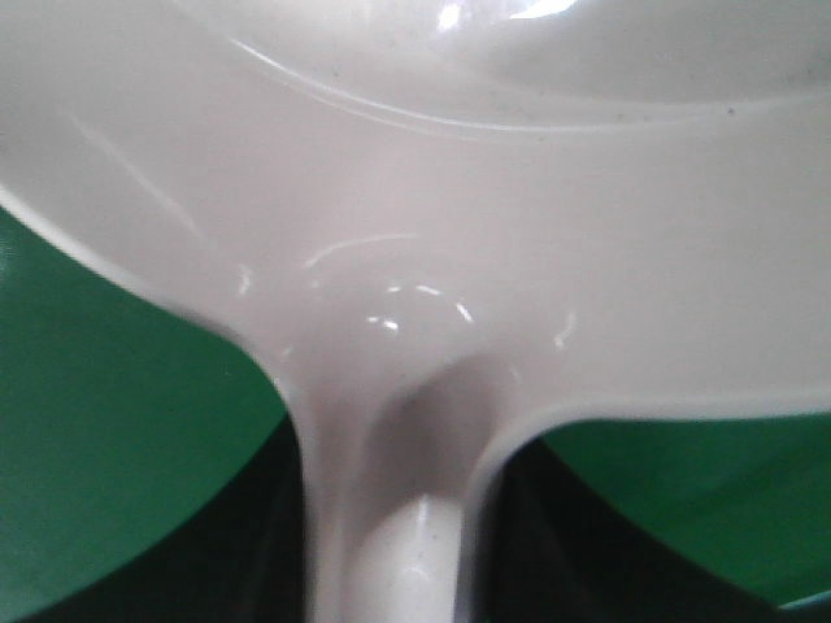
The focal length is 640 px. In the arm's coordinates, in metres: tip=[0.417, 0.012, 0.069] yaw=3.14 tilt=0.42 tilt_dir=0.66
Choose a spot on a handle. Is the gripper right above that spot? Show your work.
Handle: pixel (391, 547)
Spot straight below the gripper: (398, 443)
Gap right in the image ~ 0.006 m
Gap up in the image ~ -0.001 m
Image right, in the arm's axes = (cos(yaw), sin(yaw)) = (cos(3.14), sin(3.14)) = (-1.000, 0.002)
Image up, in the arm's axes = (-sin(yaw), cos(yaw)) = (-0.002, -1.000)
Move = gap right * image right + gap up * image up = 0.006 * (-1.000, 0.002) + (-0.001) * (-0.002, -1.000) = (-0.006, 0.001) m
Goal = tip + move = (0.417, 0.012) + (-0.006, 0.001) = (0.411, 0.013) m
Distance to move = sqrt((-0.006)**2 + 0.001**2) = 0.006 m
Lined up (within 0.02 m)? 0.006 < 0.02, so yes
